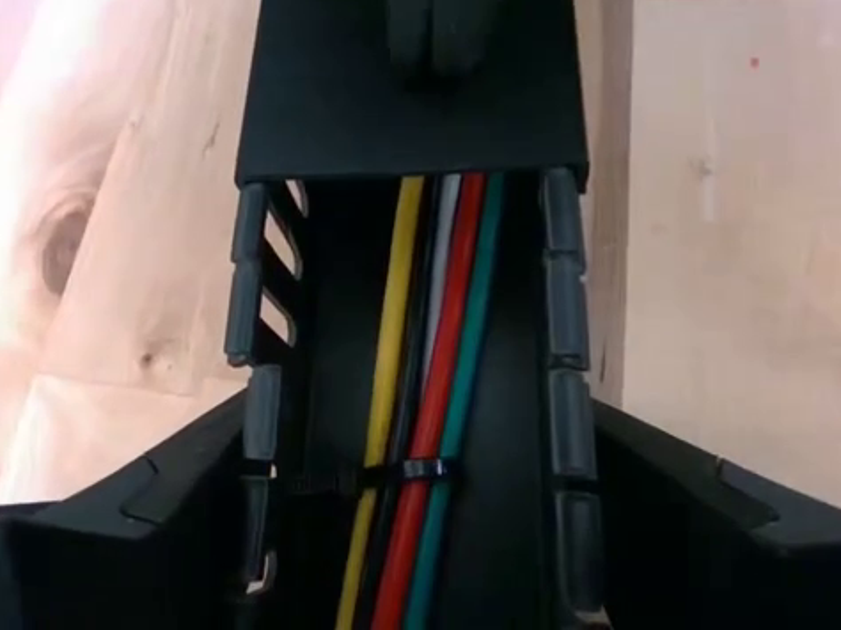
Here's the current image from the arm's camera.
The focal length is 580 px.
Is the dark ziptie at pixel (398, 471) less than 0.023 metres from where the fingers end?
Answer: yep
